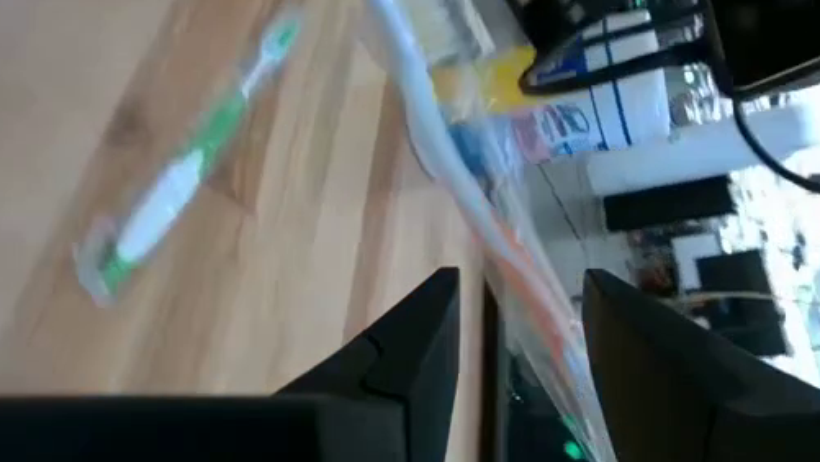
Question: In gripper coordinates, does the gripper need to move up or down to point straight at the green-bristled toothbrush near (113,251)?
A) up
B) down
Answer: B

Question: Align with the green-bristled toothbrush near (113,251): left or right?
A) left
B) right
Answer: A

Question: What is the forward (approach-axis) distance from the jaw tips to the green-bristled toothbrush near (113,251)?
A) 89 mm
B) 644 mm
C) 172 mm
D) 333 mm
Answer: A

